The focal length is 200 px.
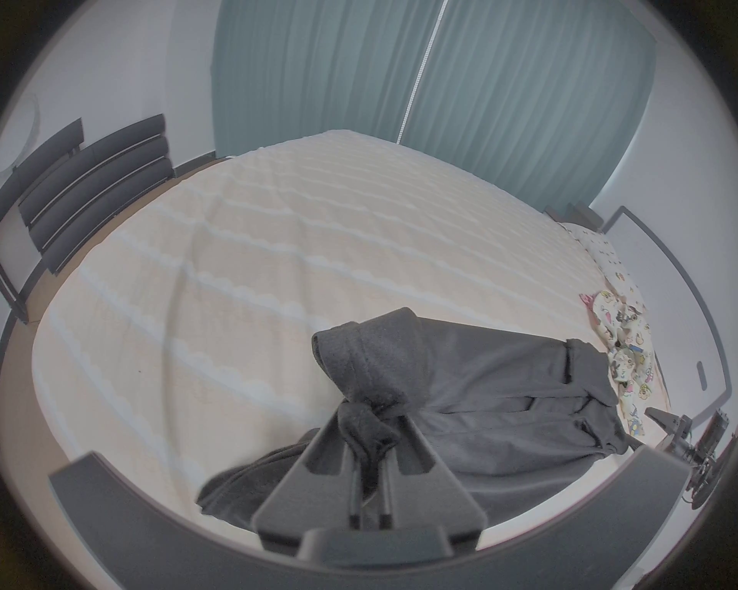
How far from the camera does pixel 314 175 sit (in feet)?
1.293

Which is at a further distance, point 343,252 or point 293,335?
point 343,252

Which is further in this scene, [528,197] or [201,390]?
[528,197]

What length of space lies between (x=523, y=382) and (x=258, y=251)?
34.2cm

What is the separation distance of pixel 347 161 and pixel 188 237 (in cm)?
47.2

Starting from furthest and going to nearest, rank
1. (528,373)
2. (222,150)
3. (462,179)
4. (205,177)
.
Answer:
(222,150), (462,179), (205,177), (528,373)

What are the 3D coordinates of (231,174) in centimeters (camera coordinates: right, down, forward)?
(-28.5, -25.3, 32.8)

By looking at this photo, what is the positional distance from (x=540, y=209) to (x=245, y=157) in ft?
6.514

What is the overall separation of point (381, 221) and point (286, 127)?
163.7cm

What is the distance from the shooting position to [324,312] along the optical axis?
7.51 inches

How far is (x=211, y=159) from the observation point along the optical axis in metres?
1.346

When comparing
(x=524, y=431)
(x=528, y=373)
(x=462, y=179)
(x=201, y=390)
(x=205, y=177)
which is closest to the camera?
(x=201, y=390)

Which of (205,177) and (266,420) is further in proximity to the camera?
(205,177)

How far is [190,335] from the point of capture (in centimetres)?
13.9

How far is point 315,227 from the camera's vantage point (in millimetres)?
271

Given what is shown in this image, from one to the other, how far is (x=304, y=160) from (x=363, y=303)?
46.5cm

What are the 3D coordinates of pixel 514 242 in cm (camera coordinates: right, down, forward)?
(39.2, -14.0, 44.7)

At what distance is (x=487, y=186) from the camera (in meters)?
0.858

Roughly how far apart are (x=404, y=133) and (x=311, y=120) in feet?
2.285

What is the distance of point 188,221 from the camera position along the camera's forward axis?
221 mm

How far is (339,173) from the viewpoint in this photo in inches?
16.99

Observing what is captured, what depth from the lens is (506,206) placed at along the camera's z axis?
69.6cm

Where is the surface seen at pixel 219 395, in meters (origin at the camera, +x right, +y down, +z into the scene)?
(-0.112, 0.076, 0.119)
